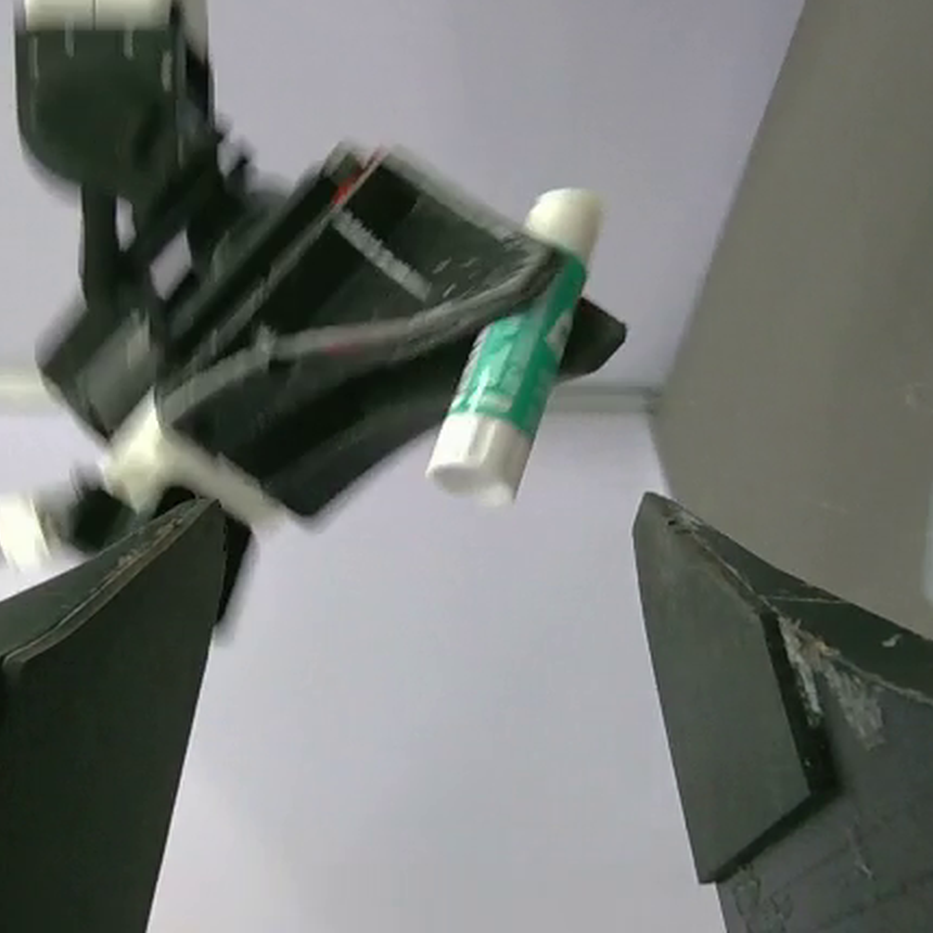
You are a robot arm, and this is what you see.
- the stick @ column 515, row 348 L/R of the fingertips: Right.
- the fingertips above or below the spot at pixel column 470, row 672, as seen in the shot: Above.
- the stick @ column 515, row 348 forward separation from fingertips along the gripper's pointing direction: 1.7 inches.
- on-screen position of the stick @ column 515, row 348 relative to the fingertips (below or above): Above.
